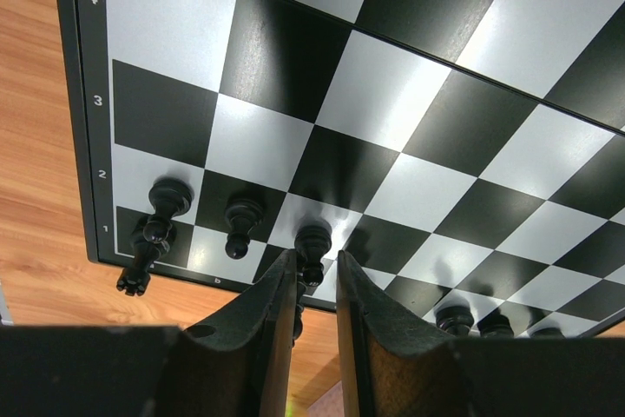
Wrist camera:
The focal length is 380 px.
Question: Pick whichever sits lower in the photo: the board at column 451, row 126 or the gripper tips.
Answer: The gripper tips.

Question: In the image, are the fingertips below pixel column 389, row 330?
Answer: No.

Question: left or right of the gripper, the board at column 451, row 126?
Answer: Right.

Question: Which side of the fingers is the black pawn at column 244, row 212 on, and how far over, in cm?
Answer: Left by 2.7 centimeters.

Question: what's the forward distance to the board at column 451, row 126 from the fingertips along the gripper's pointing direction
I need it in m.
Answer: Approximately 0.019 meters.

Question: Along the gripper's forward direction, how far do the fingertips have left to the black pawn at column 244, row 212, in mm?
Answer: Approximately 10 millimeters.

